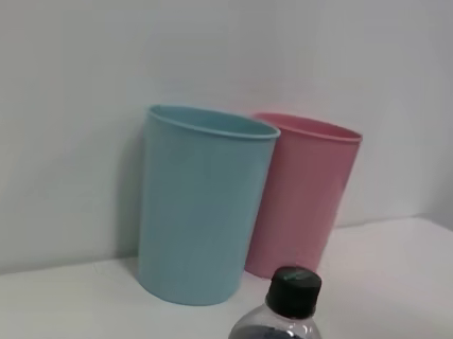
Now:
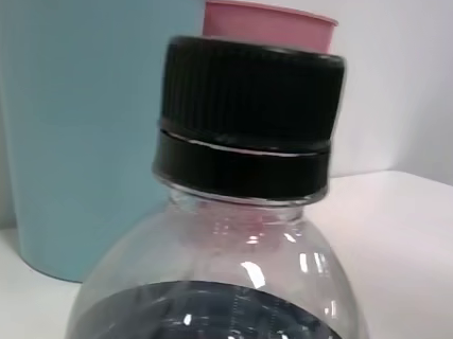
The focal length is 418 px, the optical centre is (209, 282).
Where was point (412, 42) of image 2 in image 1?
[440, 119]
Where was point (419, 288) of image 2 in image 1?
[407, 327]
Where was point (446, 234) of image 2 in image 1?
[444, 284]
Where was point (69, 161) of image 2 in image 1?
[183, 232]
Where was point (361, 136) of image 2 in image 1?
[390, 191]
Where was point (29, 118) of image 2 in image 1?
[163, 205]
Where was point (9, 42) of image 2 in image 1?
[158, 165]
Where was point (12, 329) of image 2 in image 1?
[142, 331]
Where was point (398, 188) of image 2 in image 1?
[418, 236]
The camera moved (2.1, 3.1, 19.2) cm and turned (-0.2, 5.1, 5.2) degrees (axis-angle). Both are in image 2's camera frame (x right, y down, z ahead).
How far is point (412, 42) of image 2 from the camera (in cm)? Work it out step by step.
In image 1: (440, 119)
Lens distortion: small
Corrected for the turn = (440, 119) rotated by (0.2, -5.1, -5.2) degrees = (379, 106)
Disparity in y = 106 - 42 = 64 px
Pixels from centre = 106 - 282 = -176 px
Depth = (focal length * move down - pixels from centre * move ahead) / disparity = (418 * 3.1 - (-176) * 19.2) / 64 = (1295.8 - (-3379.2)) / 64 = 4675 / 64 = 73.0 cm
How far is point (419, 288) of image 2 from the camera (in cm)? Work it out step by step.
In image 1: (407, 327)
Lens distortion: small
Corrected for the turn = (407, 327) rotated by (0.2, -5.1, -5.2) degrees = (366, 308)
Disparity in x = 366 - 419 = -53 px
Pixels from centre = 366 - 209 = 157 px
Depth = (focal length * move right - pixels from centre * move ahead) / disparity = (418 * 2.1 - 157 * 19.2) / (-53) = (877.8 - 3014.4) / (-53) = -2136.6 / (-53) = 40.3 cm
